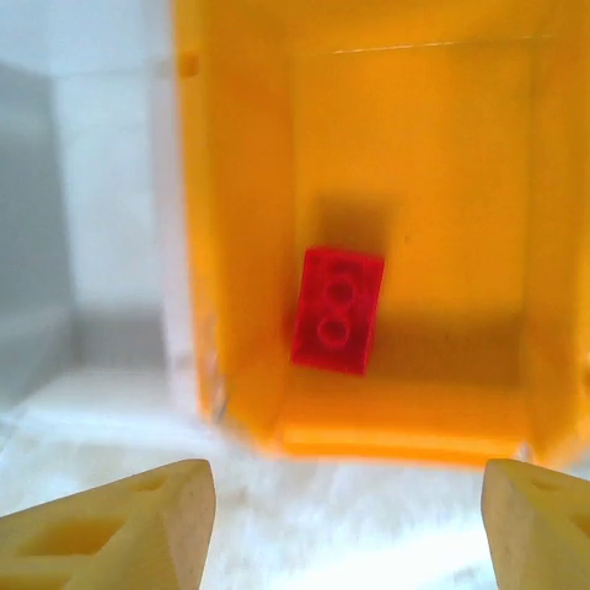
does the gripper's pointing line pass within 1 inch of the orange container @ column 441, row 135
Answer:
No
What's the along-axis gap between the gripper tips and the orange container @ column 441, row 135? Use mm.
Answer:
140 millimetres or so.
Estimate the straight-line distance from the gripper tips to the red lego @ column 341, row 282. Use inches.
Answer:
About 4.3 inches.
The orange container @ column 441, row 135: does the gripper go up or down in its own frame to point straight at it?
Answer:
Move up.
